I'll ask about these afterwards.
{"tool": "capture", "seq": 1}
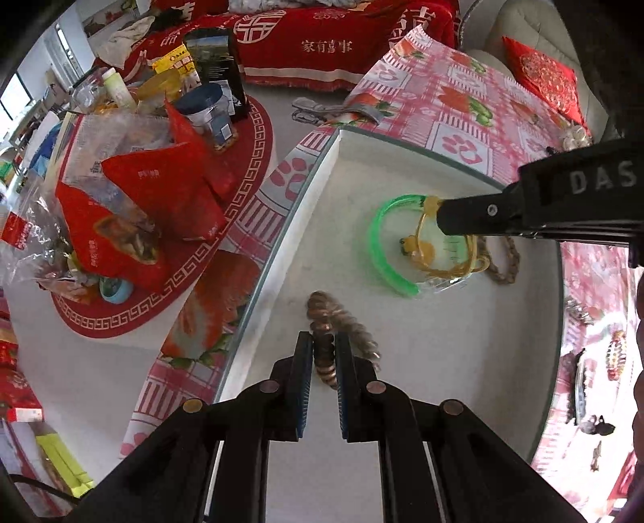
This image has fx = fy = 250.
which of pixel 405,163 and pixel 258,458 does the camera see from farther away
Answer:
pixel 405,163
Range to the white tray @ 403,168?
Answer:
18.0 cm
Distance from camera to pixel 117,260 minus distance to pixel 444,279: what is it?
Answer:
9.4 cm
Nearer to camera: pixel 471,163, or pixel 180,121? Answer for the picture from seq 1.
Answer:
pixel 471,163
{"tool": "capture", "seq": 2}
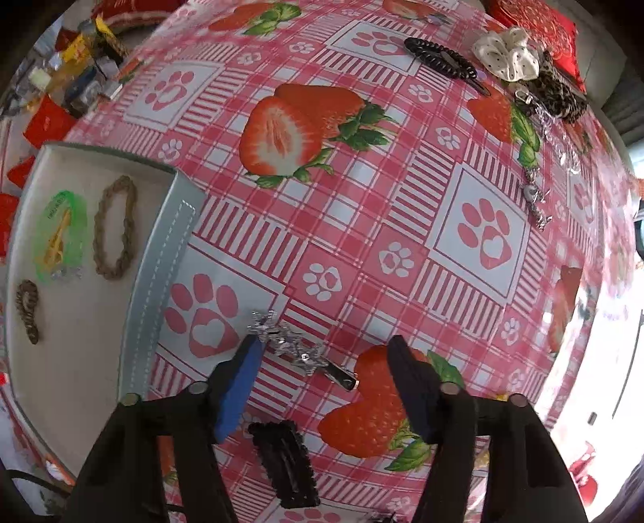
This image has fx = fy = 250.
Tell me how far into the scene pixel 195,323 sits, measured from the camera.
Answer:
12.0 cm
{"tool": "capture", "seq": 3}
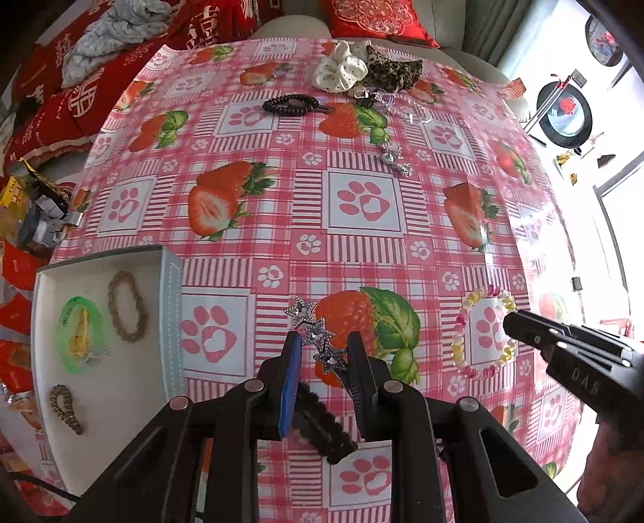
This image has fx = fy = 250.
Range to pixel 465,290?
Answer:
20.4 cm
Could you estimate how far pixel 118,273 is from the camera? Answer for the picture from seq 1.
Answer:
25.0 cm
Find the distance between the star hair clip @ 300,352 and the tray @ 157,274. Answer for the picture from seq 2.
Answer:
8.2 cm
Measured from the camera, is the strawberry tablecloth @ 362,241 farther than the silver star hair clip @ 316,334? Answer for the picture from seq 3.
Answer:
yes
